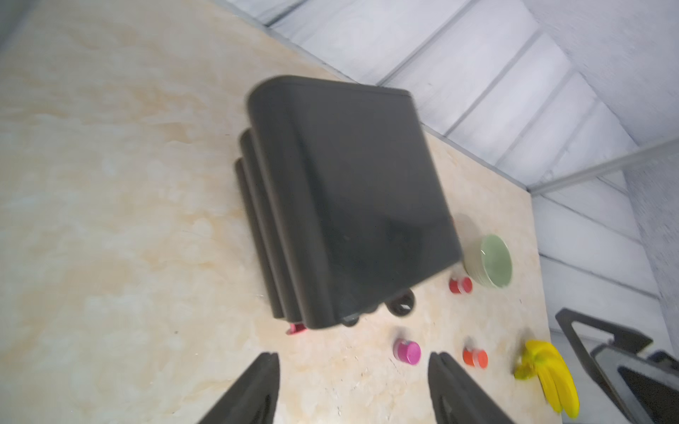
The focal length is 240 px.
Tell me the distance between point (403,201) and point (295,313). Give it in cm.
About 14.4 cm

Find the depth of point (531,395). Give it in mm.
About 568 mm

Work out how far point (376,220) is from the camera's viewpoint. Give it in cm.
About 20.9 cm

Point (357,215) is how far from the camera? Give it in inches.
About 7.9 in

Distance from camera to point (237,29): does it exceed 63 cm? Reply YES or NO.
NO

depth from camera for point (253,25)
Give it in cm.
About 39.5 cm

